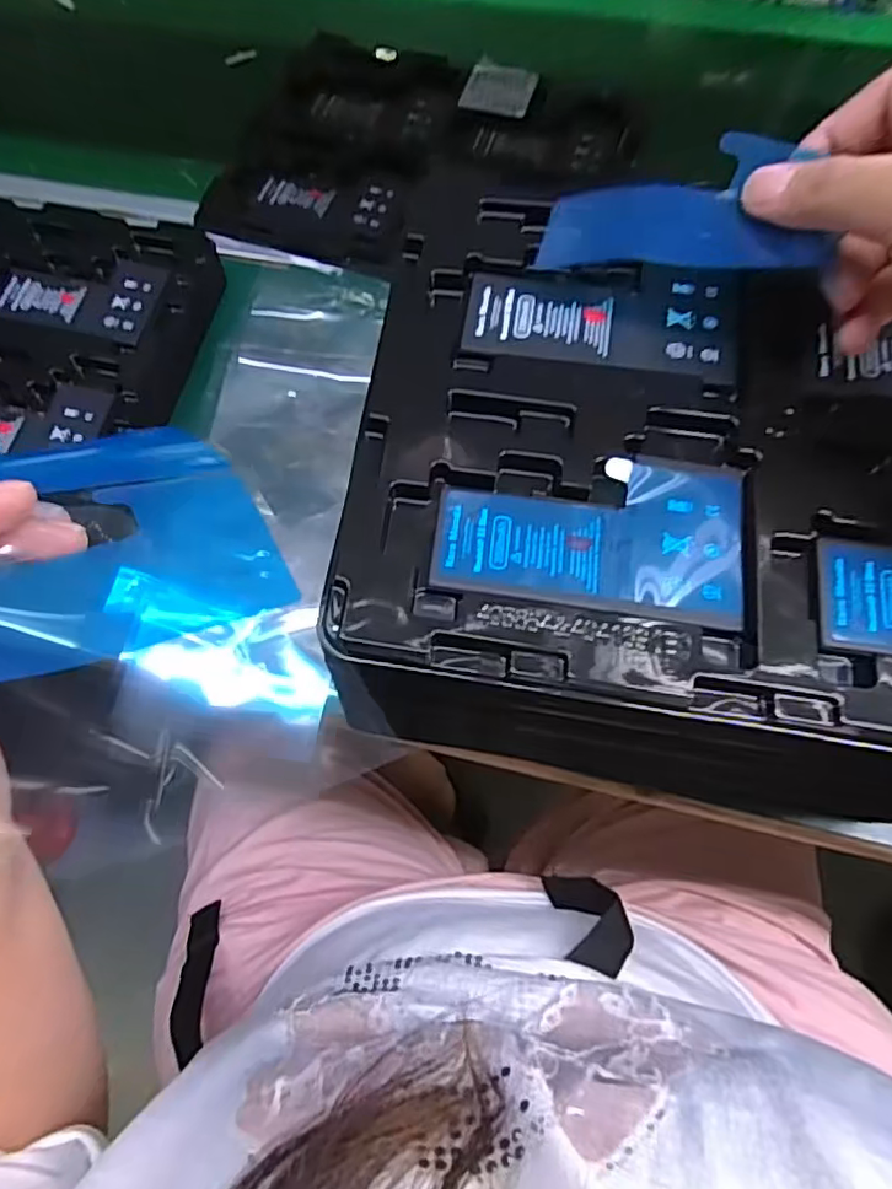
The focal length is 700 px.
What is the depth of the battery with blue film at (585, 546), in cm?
23.8
